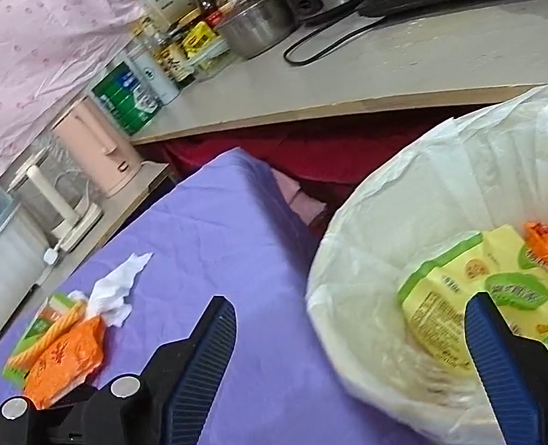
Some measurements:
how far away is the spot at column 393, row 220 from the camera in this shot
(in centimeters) The camera is 32.8 cm from the spot at column 393, row 220.
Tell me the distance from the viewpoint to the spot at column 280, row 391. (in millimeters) Around 266 mm.
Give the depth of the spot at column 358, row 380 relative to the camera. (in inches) Its depth is about 8.0 in.
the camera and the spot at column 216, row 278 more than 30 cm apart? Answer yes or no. yes
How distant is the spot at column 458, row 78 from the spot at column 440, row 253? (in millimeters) Estimated: 165 mm.
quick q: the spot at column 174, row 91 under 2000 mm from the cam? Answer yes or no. yes
